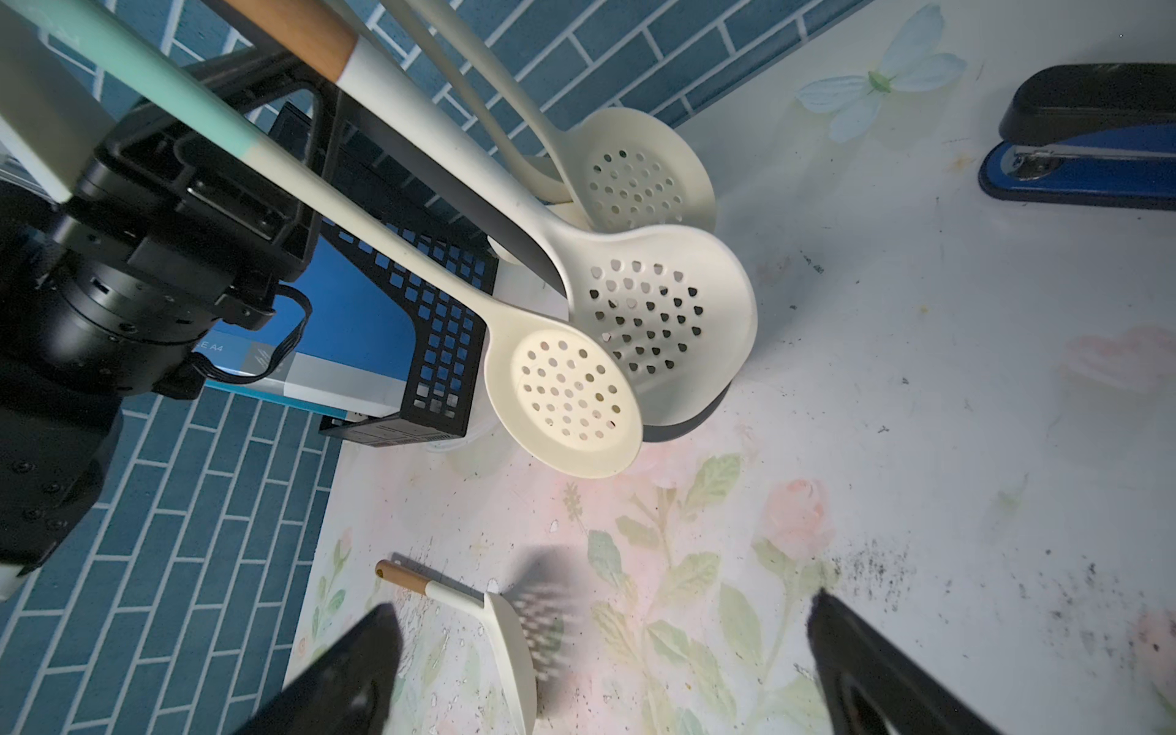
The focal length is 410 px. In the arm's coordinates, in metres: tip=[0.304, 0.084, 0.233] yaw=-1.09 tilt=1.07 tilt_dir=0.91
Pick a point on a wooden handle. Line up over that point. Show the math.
Wooden handle: at (297, 32)
Going straight down, the gripper lands at: (818, 606)
Error right in the image ≈ -0.047 m
Error up in the image ≈ 0.144 m
Image right, in the arm's axes = (cos(yaw), sin(yaw)) = (cos(-1.09), sin(-1.09)) = (0.462, -0.887)
Image up, in the arm's axes = (-sin(yaw), cos(yaw)) = (0.887, 0.462)
Move = error right × image right + error up × image up = -0.047 × (0.462, -0.887) + 0.144 × (0.887, 0.462) = (0.106, 0.108) m
Goal = tip + move = (0.304, 0.084) + (0.106, 0.108) = (0.410, 0.192) m
Distance to move = √(0.106² + 0.108²) = 0.151 m
Lined up already (within 0.02 m)? 0.151 ≥ 0.02, so no
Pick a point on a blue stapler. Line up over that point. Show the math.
Blue stapler: at (1081, 146)
Going straight down, the gripper lands at: (818, 606)
Error right in the image ≈ 0.184 m
Error up in the image ≈ 0.211 m
Image right, in the arm's axes = (cos(yaw), sin(yaw)) = (cos(-1.09), sin(-1.09)) = (0.462, -0.887)
Image up, in the arm's axes = (-sin(yaw), cos(yaw)) = (0.887, 0.462)
Move = error right × image right + error up × image up = 0.184 × (0.462, -0.887) + 0.211 × (0.887, 0.462) = (0.272, -0.066) m
Goal = tip + move = (0.304, 0.084) + (0.272, -0.066) = (0.576, 0.018) m
Distance to move = √(0.272² + (-0.066)²) = 0.280 m
Lined up already (within 0.02 m)? 0.280 ≥ 0.02, so no
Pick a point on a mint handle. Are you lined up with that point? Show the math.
Mint handle: at (184, 101)
Going straight down, the gripper lands at: (818, 606)
Error right in the image ≈ -0.072 m
Error up in the image ≈ 0.121 m
Image right, in the arm's axes = (cos(yaw), sin(yaw)) = (cos(-1.09), sin(-1.09)) = (0.462, -0.887)
Image up, in the arm's axes = (-sin(yaw), cos(yaw)) = (0.887, 0.462)
Move = error right × image right + error up × image up = -0.072 × (0.462, -0.887) + 0.121 × (0.887, 0.462) = (0.074, 0.120) m
Goal = tip + move = (0.304, 0.084) + (0.074, 0.120) = (0.378, 0.204) m
Distance to move = √(0.074² + 0.120²) = 0.141 m
Lined up (within 0.02 m)? 0.141 ≥ 0.02, so no
